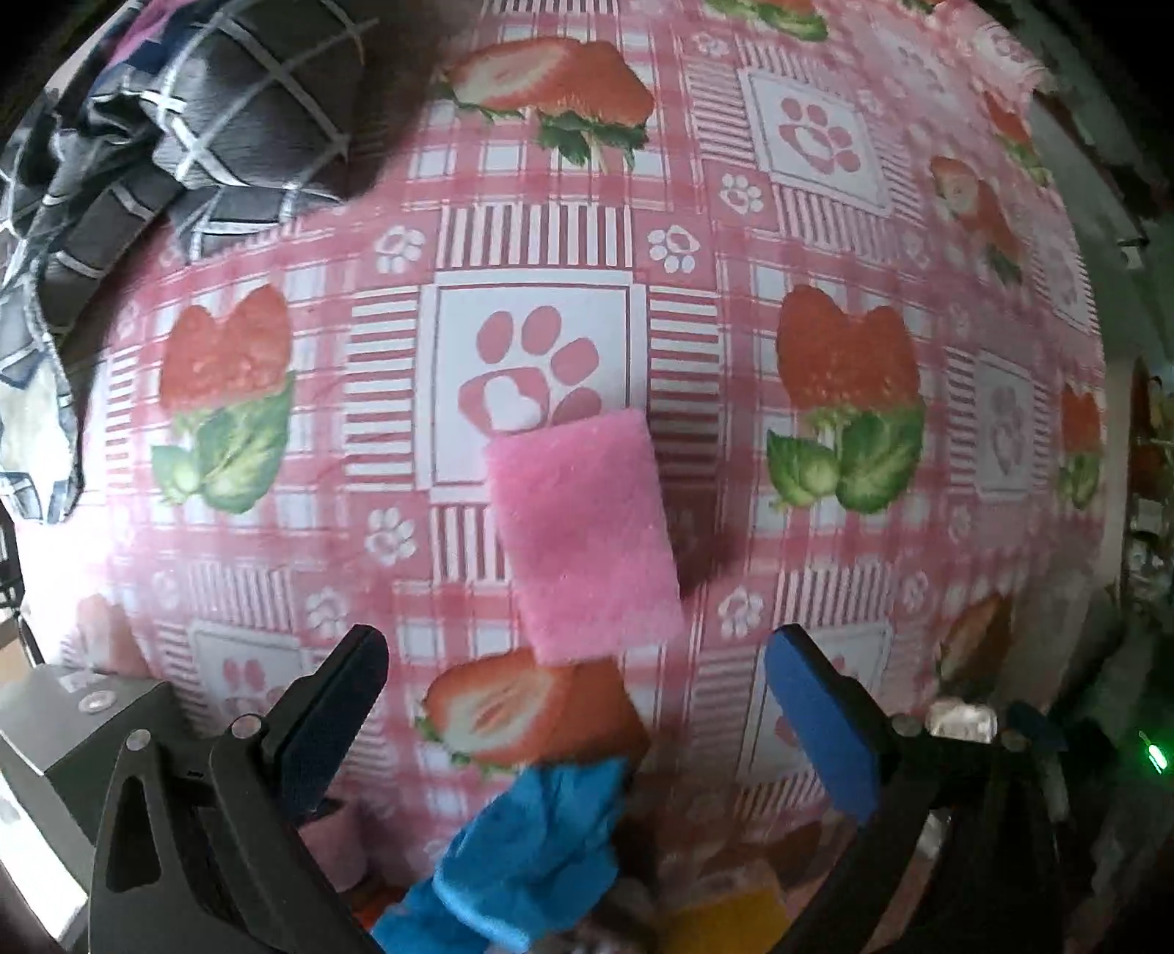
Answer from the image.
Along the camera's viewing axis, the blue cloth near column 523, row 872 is 10.4 cm out.
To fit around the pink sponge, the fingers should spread 4.4 cm.
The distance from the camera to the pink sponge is 11.9 cm.
